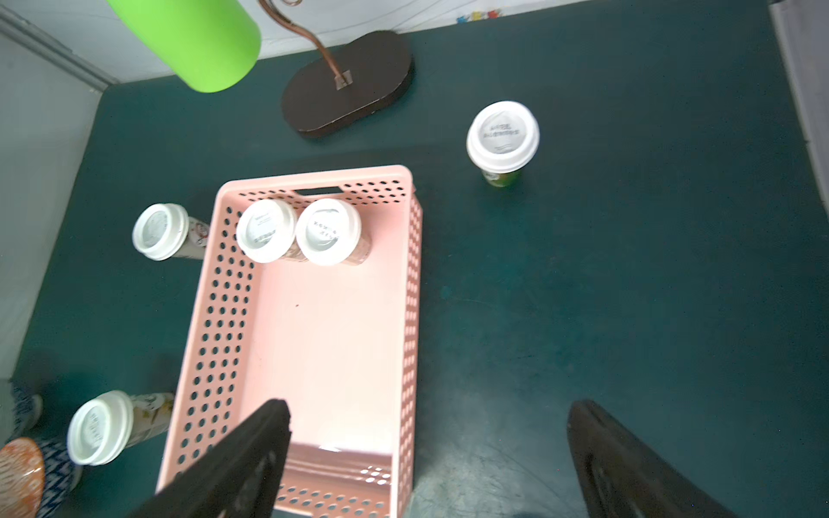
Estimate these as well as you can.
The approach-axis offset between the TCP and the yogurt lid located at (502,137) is 261mm.
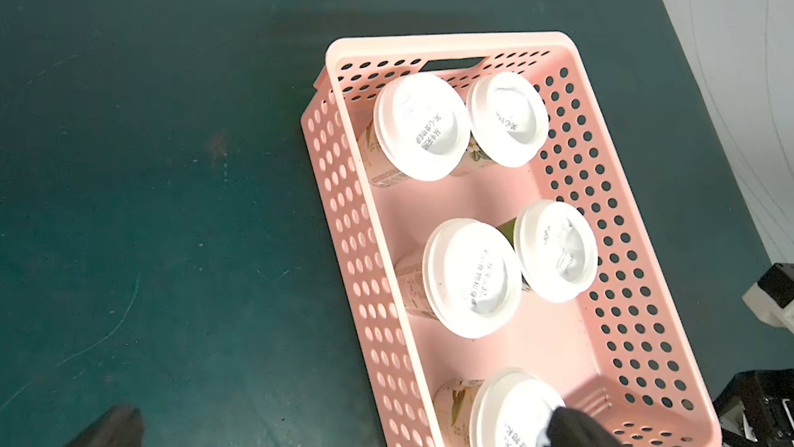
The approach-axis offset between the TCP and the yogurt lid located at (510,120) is 254mm.
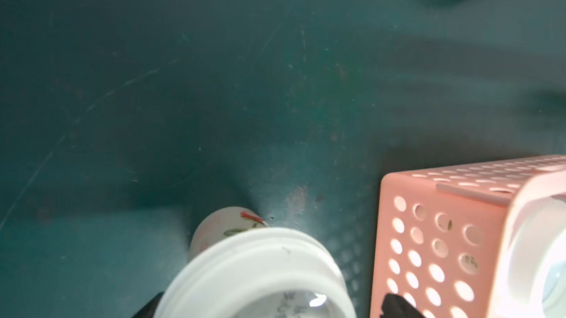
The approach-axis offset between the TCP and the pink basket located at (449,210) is 40mm.
